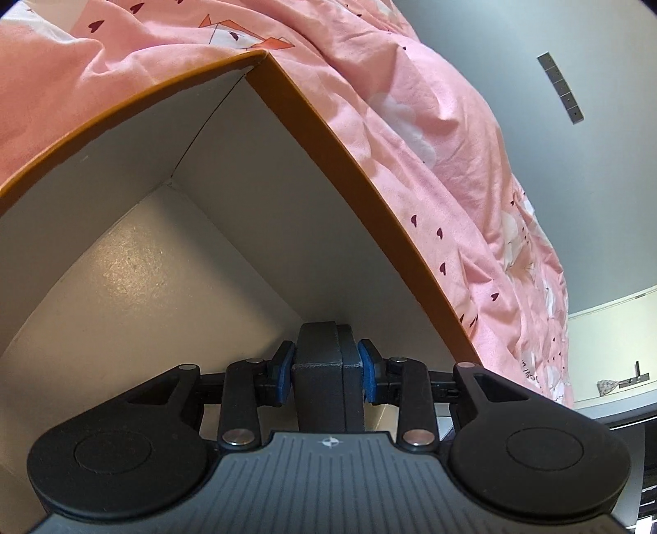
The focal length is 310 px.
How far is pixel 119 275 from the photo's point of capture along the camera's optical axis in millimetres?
130

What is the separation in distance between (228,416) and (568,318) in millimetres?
2490

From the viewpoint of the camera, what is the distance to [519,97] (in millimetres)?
1168

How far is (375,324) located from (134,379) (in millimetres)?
133

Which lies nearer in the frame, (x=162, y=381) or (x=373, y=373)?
(x=162, y=381)

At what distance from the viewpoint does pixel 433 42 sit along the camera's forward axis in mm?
1196

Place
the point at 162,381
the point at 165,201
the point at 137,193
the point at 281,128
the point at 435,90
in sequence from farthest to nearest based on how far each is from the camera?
1. the point at 435,90
2. the point at 165,201
3. the point at 137,193
4. the point at 281,128
5. the point at 162,381

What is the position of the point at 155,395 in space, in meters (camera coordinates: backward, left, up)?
(-0.075, 0.050, -0.034)

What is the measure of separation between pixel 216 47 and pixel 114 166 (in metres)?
0.16

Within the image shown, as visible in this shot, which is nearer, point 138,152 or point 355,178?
point 138,152

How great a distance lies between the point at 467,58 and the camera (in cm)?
117.0

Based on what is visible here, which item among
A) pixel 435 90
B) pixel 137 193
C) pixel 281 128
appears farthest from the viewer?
pixel 435 90

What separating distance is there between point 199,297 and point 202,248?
0.03 metres

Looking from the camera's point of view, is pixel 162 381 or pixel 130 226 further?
pixel 130 226

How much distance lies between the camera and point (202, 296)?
161 millimetres

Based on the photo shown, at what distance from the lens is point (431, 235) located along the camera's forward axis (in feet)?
0.93

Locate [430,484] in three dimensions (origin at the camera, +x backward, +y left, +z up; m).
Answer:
(-0.044, -0.018, -0.038)

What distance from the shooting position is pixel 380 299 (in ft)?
0.51

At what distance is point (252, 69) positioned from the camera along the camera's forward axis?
0.295ft

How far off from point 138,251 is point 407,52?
478 mm

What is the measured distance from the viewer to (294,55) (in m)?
0.26

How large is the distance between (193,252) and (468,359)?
16.7 cm

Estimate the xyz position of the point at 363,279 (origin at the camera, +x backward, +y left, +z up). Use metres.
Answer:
(-0.149, -0.017, -0.001)
